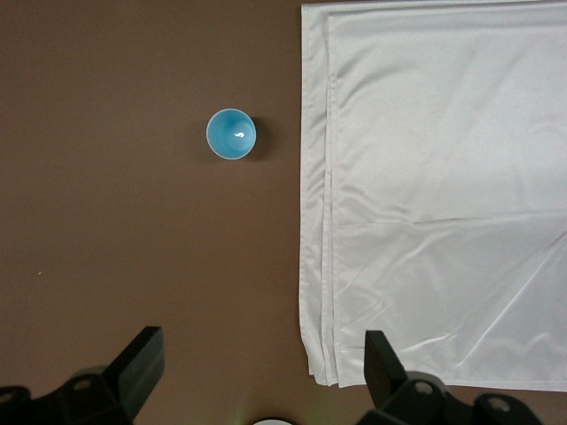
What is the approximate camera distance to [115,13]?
569 mm

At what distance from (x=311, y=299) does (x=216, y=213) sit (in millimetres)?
240

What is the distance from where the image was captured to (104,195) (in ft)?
2.07

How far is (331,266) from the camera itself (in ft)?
2.09

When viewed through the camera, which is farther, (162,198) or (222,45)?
(162,198)

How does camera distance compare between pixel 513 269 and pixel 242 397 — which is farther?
pixel 242 397

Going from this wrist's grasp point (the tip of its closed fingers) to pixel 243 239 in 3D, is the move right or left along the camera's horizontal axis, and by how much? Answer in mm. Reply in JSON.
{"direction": "left", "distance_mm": 69}

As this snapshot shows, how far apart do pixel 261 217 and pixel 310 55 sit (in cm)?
28.9

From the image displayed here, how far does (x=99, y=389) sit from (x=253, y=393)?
672mm

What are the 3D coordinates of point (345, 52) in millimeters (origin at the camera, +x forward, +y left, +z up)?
(566, -98, 272)

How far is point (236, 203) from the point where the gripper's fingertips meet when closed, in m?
0.47

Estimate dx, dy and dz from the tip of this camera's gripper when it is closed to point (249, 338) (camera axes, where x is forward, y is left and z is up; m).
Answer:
(0.511, 0.062, -0.179)

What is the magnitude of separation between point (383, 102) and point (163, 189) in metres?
0.42

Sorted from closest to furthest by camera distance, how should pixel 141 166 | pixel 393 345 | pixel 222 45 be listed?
pixel 222 45, pixel 141 166, pixel 393 345

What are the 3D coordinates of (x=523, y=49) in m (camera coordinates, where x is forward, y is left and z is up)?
(0.556, -0.387, 0.273)

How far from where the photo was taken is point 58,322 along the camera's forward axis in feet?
2.25

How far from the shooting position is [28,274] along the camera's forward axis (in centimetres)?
66.6

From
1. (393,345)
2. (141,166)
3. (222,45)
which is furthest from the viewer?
(393,345)

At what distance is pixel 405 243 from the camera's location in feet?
2.05

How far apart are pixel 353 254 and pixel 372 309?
0.12 meters

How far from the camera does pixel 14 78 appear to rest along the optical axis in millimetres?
595

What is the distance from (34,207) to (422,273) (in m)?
0.73

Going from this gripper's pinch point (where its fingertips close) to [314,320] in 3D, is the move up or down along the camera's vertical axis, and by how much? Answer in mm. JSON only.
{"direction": "down", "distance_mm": 137}

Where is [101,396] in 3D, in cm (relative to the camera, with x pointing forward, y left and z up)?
(9.9, 5.4, -5.3)

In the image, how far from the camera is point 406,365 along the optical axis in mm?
674

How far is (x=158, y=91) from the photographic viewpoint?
1.941 ft
